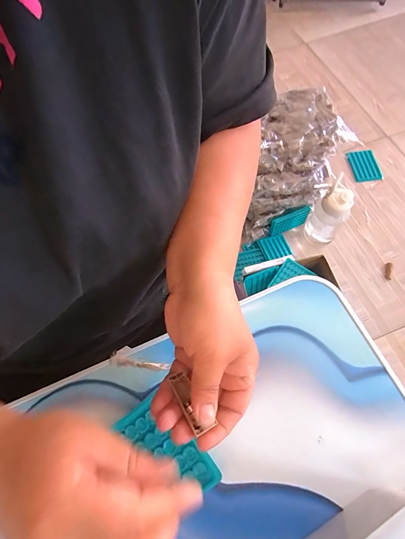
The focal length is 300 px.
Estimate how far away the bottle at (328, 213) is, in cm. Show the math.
Edge pixels: (348, 188), (311, 239)
Actual size ≈ 17.4 cm
Size in pixels = √((348 − 311)² + (239 − 188)²) = 63 px
Depth = focal length × actual size / size in pixels = 300 × 17.4 / 63 = 82.9 cm
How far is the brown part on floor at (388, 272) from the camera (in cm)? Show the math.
Edge pixels: (389, 262), (387, 280)
Actual size ≈ 5.3 cm
Size in pixels = √((389 − 387)² + (280 − 262)²) = 18 px
Depth = focal length × actual size / size in pixels = 300 × 5.3 / 18 = 88.3 cm
